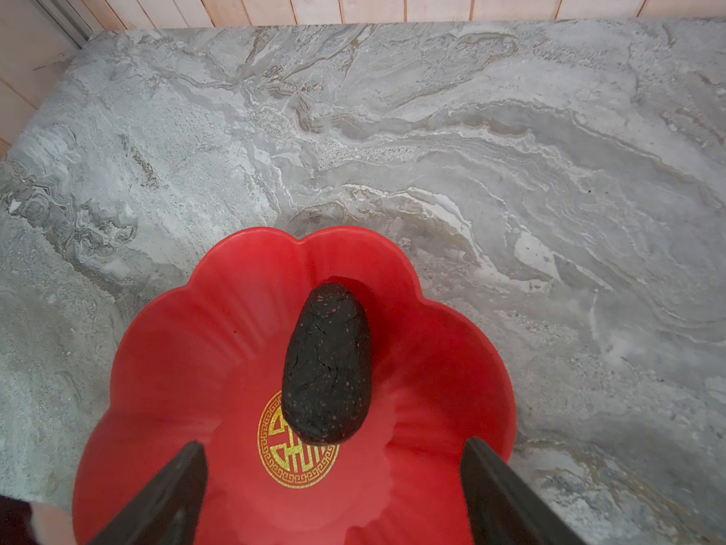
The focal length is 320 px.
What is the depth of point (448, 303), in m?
0.221
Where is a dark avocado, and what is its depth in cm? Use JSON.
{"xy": [327, 361], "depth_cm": 17.3}
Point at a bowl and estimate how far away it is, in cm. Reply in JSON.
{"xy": [193, 352], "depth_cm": 23.8}
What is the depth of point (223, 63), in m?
0.392
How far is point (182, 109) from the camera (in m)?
0.383
